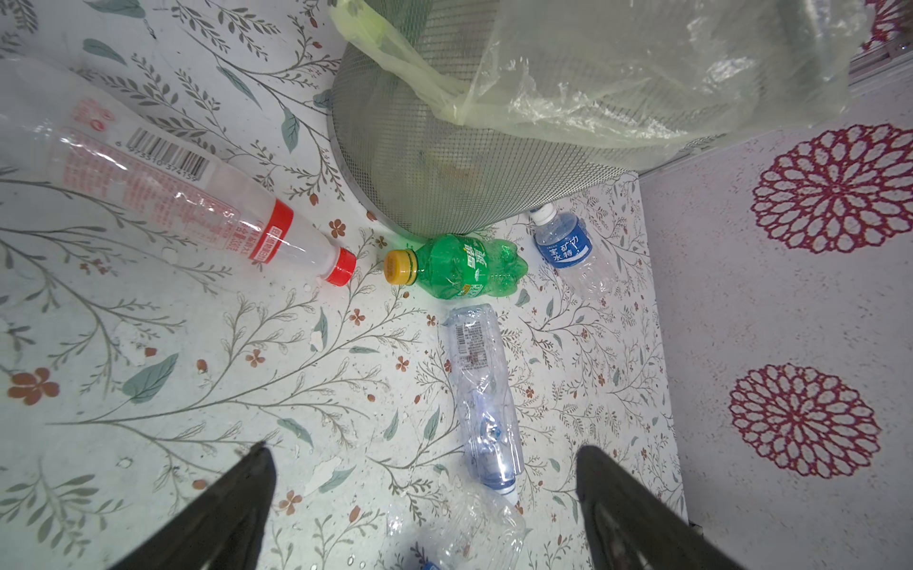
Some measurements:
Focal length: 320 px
Question: How wide is the green bottle seen at (465, 268), so I know how far to open the claw?
[A] 2.9 cm [B] 5.7 cm [C] 1.5 cm
Answer: [B] 5.7 cm

Question: closer one? the blue-labelled bottle seen at (567, 248) / the red-capped bottle seen at (162, 192)
[A] the blue-labelled bottle [B] the red-capped bottle
Answer: [B] the red-capped bottle

Question: How far is the green bottle seen at (465, 268) from the blue-labelled bottle seen at (567, 248)?
[A] 14.2 cm [B] 20.4 cm
Answer: [B] 20.4 cm

Question: What's the camera depth reading for the green bottle seen at (465, 268)?
[A] 17.4 cm [B] 10.1 cm [C] 30.1 cm [D] 52.1 cm
Answer: [C] 30.1 cm

